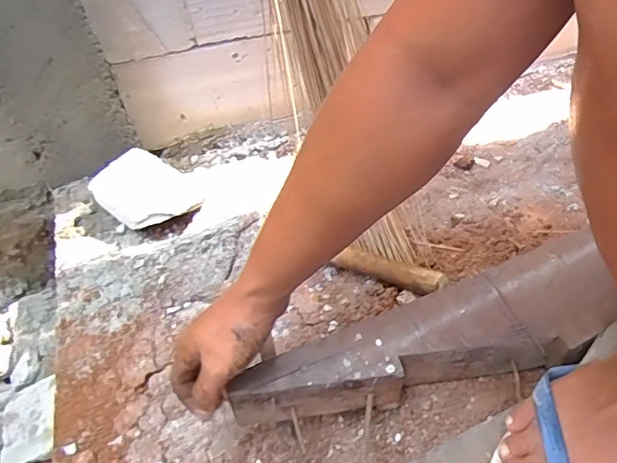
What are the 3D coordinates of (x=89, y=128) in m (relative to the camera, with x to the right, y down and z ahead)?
(-0.364, -0.181, 0.894)

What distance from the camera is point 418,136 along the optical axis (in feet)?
0.95

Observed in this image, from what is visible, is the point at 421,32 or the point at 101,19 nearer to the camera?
the point at 421,32

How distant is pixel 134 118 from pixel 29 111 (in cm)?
15.0

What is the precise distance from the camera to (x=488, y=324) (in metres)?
0.48

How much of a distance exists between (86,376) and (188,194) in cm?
34.0

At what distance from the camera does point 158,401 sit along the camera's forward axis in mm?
645

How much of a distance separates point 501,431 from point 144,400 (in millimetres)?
429

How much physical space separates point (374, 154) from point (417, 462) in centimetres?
25.8

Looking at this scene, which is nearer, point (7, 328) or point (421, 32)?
point (421, 32)

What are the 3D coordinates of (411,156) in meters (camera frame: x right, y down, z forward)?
(0.065, -0.047, 0.300)

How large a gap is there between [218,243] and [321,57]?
35.0cm

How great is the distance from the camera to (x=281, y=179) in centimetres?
98.1

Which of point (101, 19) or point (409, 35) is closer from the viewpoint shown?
point (409, 35)

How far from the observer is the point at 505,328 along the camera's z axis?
18.79 inches

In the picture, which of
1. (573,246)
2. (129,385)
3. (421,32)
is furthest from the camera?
(129,385)

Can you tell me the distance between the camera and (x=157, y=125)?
0.92 metres

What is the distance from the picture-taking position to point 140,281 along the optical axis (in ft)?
2.57

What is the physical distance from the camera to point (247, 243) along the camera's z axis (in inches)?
31.17

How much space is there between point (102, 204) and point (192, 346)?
0.54 m

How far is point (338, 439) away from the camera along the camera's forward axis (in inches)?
20.97

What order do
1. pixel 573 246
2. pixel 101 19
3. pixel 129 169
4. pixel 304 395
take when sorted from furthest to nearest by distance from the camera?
1. pixel 129 169
2. pixel 101 19
3. pixel 573 246
4. pixel 304 395

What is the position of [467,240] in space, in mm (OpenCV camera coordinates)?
(228, 12, 683)
